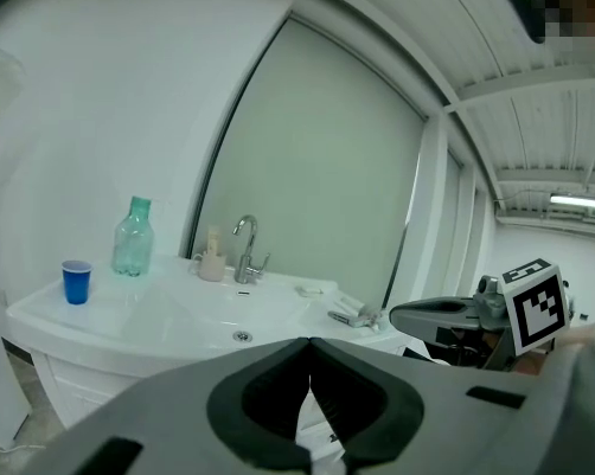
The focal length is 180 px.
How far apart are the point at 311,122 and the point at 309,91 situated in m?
0.215

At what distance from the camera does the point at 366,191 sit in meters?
1.139

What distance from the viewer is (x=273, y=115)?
84.0cm

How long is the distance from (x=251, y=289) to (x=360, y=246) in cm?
79.4

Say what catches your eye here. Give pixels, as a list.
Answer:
- cup [77,282]
- faucet [244,246]

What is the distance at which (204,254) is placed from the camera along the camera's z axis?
59.8 cm

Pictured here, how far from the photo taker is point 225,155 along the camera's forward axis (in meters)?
0.766

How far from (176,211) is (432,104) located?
87.62 inches

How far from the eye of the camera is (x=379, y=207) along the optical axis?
120.7 centimetres

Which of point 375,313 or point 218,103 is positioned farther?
point 218,103

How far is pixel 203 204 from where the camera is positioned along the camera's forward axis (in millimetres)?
743

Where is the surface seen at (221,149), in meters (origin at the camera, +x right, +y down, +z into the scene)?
(-0.350, -0.404, 0.754)

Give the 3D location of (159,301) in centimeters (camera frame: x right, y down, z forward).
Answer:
(-35.6, 15.7, 38.0)

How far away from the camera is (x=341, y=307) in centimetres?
65.4

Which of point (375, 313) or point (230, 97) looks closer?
point (375, 313)

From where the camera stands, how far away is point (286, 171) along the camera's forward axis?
893 mm

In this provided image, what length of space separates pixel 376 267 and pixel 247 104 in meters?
1.306

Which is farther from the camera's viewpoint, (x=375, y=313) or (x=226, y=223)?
(x=226, y=223)
